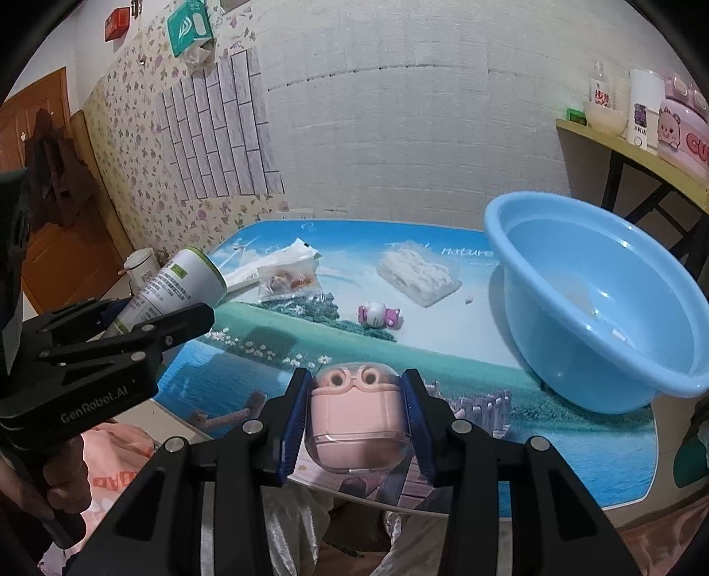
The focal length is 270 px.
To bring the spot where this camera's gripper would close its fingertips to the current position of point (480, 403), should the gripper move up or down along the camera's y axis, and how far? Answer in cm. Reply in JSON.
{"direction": "down", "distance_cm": 3.4}

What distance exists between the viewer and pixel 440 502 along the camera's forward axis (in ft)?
0.40

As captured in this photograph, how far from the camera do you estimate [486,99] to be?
1.664ft

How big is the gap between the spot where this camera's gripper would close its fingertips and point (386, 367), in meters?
0.02

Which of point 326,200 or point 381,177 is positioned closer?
point 381,177

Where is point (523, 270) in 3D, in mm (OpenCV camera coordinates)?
(91, -18, 125)

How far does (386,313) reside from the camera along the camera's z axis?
0.735 ft

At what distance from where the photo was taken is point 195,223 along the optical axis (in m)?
1.19

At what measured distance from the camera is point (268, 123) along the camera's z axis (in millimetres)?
745

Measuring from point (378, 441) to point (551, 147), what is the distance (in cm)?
85.0

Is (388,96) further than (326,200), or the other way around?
(326,200)

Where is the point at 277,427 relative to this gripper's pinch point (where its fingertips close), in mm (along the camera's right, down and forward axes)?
(-25, 2, -54)

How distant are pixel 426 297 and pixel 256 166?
928 mm

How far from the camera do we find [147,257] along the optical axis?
52.99 inches

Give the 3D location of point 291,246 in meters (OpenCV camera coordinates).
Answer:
(-0.087, -0.078, 0.356)

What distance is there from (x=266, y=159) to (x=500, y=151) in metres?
0.78

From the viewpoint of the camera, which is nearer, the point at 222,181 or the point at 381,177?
the point at 381,177

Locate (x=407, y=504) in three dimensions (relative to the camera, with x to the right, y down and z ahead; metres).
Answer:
(0.030, 0.116, 0.123)

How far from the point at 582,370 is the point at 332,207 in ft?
2.99

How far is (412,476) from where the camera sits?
13.7cm

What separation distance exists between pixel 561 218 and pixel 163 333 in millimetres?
365

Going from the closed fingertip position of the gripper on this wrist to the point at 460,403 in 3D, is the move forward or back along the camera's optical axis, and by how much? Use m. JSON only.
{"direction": "forward", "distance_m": 0.042}

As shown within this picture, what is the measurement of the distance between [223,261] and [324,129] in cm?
60.6

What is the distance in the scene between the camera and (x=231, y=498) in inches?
1.78

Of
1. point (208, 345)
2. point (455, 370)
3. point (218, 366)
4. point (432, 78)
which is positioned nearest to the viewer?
point (455, 370)

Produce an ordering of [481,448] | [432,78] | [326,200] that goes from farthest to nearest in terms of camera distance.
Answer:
[326,200], [432,78], [481,448]

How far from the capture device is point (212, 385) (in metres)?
0.20
